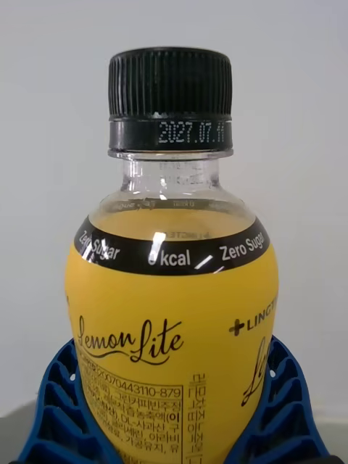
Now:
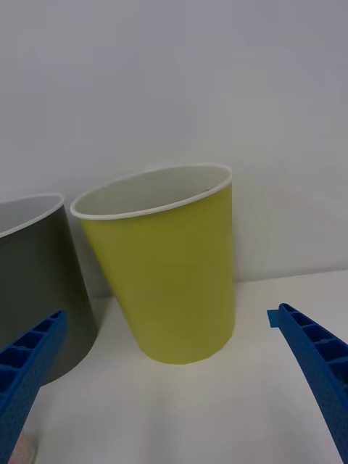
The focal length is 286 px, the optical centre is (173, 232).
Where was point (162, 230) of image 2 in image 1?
out of view
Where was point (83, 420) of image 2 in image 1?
out of view
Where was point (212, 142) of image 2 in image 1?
out of view
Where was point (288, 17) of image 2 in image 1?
out of view
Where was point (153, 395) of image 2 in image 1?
out of view
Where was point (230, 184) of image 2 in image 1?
out of view
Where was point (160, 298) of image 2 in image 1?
out of view
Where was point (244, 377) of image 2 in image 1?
out of view
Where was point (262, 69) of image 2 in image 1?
out of view
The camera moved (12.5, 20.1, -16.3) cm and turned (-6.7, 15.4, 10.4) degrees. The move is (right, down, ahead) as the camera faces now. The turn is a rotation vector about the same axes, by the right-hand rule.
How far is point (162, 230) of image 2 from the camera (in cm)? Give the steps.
Same point in image 1: out of view, so can't triangulate
Estimated depth ≈ 28.7 cm
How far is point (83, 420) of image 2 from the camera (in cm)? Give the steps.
Same point in image 1: out of view, so can't triangulate
Estimated depth ≈ 33.7 cm
